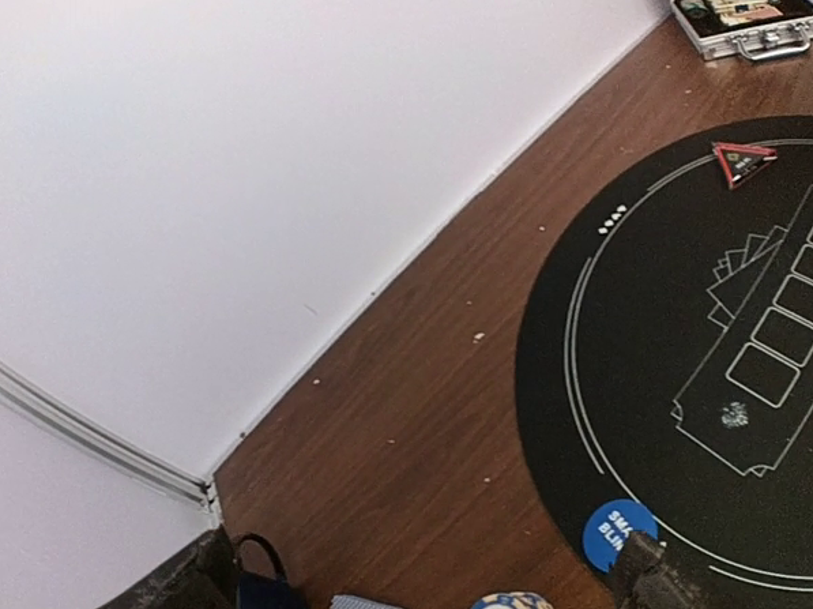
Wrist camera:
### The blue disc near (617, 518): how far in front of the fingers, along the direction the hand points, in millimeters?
122 millimeters

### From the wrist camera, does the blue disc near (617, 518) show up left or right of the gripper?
right

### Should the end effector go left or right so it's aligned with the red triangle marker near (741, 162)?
right

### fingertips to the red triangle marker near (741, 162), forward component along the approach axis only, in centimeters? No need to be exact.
32 centimeters

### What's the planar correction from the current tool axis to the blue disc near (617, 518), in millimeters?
right by 123 millimeters, down by 130 millimeters

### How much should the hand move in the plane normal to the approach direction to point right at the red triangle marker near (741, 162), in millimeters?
right by 301 millimeters, up by 87 millimeters

